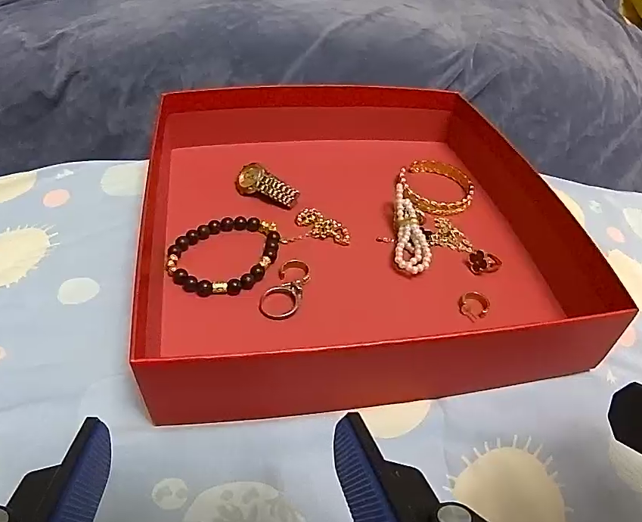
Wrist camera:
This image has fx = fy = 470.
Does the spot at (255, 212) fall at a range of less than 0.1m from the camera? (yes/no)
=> No.
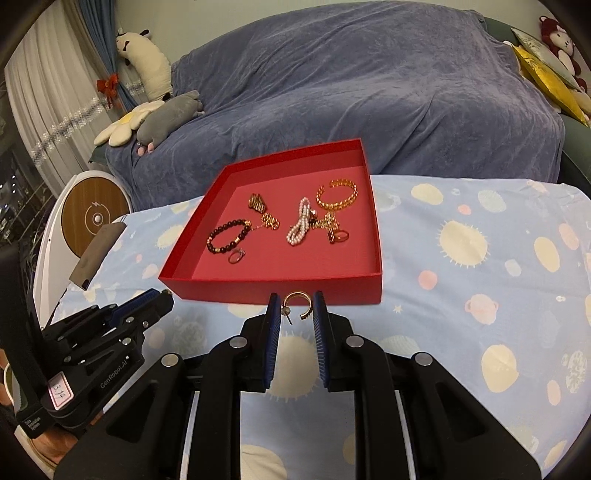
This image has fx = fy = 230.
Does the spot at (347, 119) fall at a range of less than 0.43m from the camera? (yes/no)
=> No.
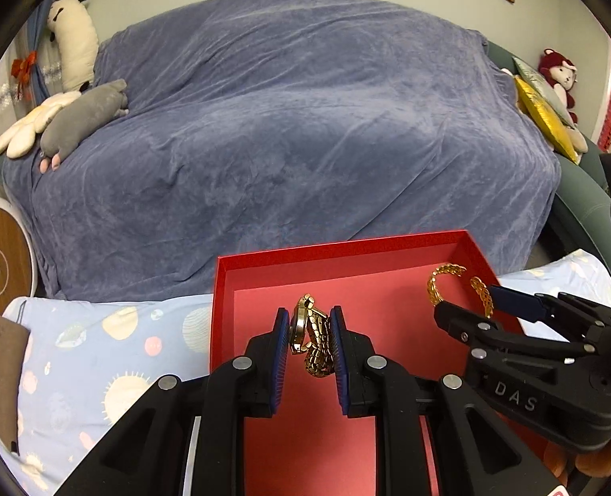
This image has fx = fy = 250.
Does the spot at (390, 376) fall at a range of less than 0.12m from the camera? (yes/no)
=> Yes.
